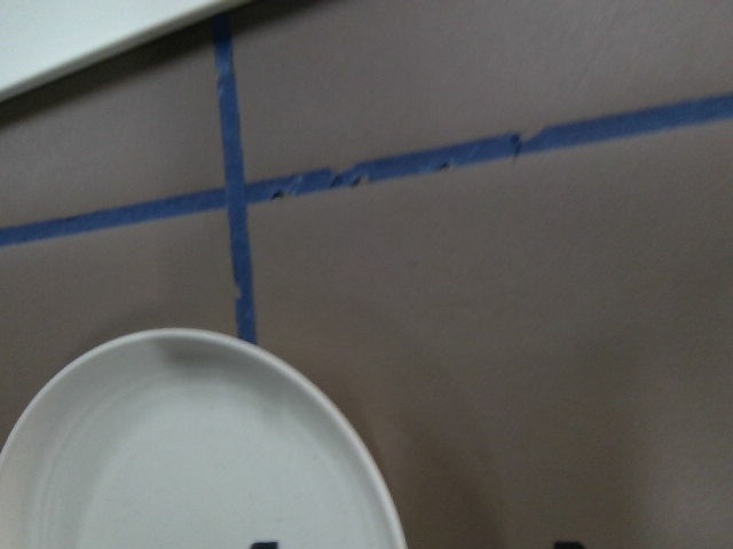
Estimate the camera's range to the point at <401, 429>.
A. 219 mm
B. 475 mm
A
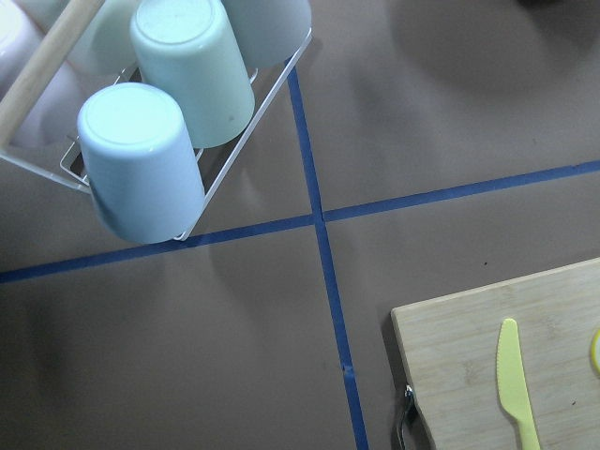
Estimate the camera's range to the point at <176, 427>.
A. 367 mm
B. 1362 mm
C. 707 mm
A
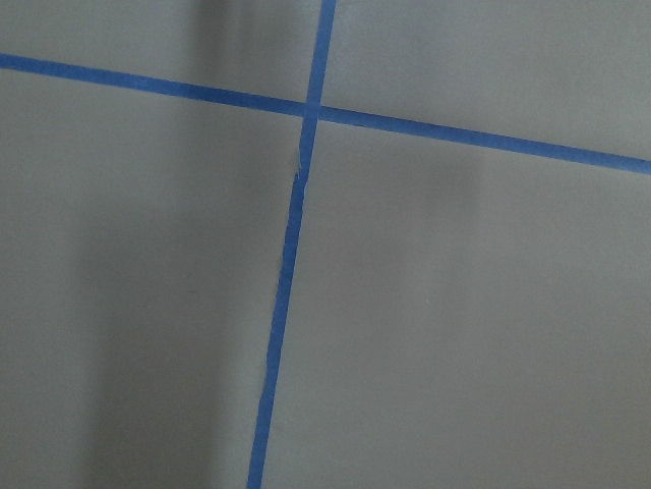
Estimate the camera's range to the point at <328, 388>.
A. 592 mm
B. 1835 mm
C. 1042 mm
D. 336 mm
D
